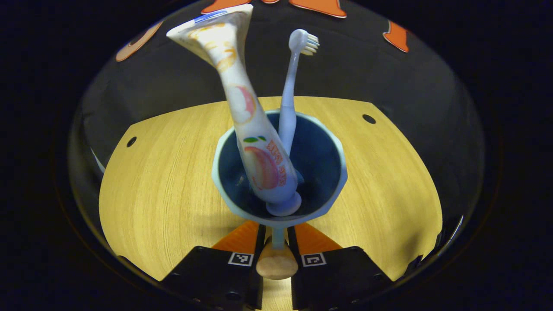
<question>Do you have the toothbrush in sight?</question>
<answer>Yes.</answer>
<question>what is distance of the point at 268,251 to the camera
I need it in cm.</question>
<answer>7.1cm.</answer>
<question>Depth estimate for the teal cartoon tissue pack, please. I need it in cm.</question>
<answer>Not visible.</answer>
